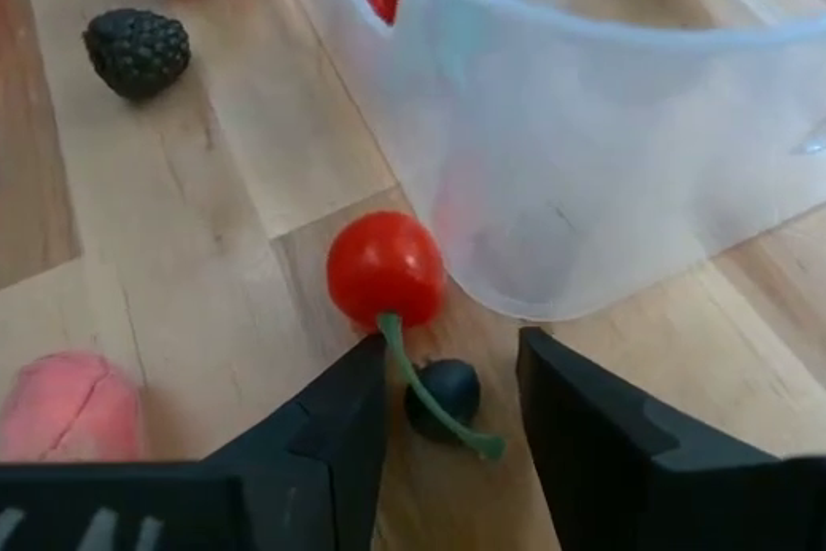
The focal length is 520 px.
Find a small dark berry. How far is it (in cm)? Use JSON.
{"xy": [444, 387], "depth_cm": 10.4}
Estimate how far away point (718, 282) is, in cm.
11.8
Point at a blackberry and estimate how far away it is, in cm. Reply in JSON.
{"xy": [137, 50], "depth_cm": 13.9}
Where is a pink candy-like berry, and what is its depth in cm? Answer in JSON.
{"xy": [70, 408], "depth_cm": 9.0}
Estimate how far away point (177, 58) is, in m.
0.147
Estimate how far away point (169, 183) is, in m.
0.139
